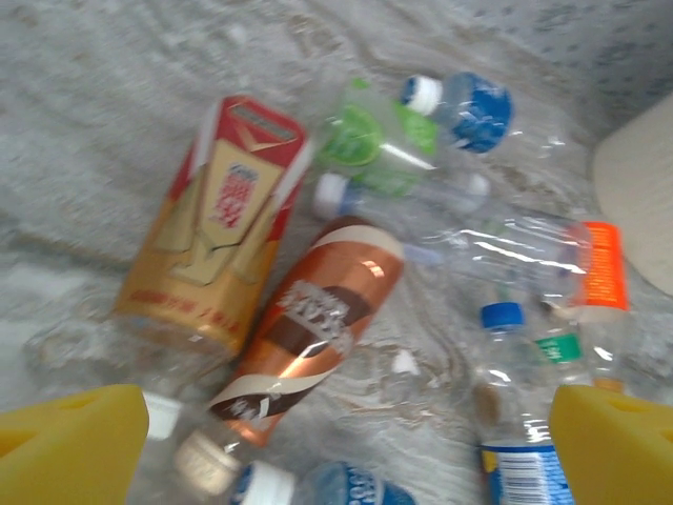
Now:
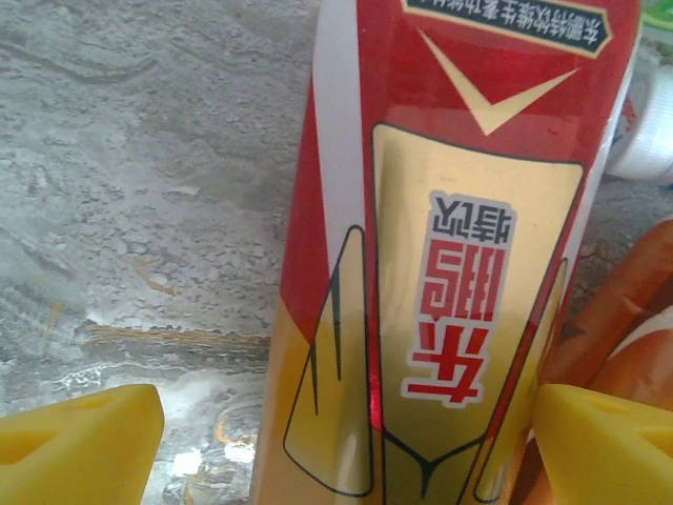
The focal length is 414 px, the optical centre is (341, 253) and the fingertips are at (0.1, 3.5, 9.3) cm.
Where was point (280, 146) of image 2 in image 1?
[160, 172]
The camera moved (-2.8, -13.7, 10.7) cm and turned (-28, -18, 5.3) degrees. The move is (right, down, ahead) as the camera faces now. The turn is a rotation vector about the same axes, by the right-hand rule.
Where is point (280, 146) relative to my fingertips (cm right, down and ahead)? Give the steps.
In image 1: (160, 172)
Lens distortion: small
Without the rotation = (160, 172) rotated by (28, 18, -5.3) degrees = (261, -46)
Shift in y = -46 - 146 = -192 px
Pixels from centre = -46 - 253 = -299 px
Depth = (focal length · move down - pixels from centre · move ahead) / shift = (414 · (-13.7) - (-299) · 10.7) / (-192) = (-5671.8 - (-3199.3)) / (-192) = -2472.5 / (-192) = 12.9 cm
Right of the camera = (x - centre x) · depth / focal length = (280 - 341) · 12.9 / 414 = -1.9 cm
Down from the camera = (y - centre y) · depth / focal length = (146 - 253) · 12.9 / 414 = -3.3 cm
From the fingertips = (right, down, depth) - fingertips = (-1.9, -3.3, 12.9) - (0.1, 3.5, 9.3) = (-2.0, -6.8, 3.6) cm
If I closed now, would that point be between the fingertips? no
